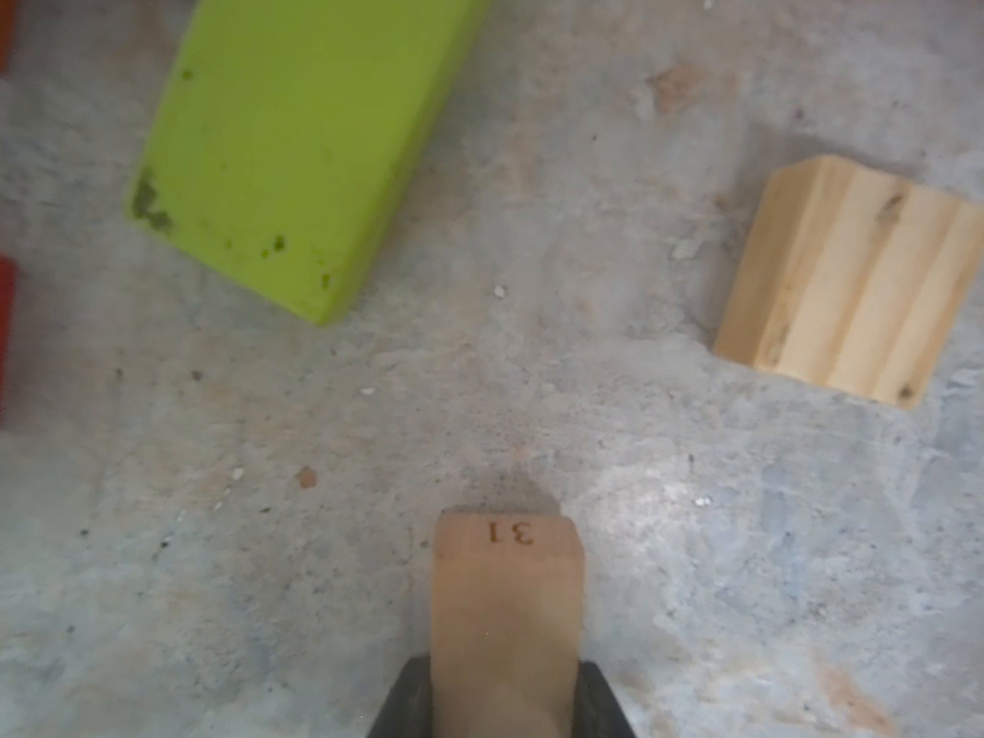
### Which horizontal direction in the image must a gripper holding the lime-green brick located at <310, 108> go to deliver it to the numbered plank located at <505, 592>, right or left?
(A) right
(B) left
A

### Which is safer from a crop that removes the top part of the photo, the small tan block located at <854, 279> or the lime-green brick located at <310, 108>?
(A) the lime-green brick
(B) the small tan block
B

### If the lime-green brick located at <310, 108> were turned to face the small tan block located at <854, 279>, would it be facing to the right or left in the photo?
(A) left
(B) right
B

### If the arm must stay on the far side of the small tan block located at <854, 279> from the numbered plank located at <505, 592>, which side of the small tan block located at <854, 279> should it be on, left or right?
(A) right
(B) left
A

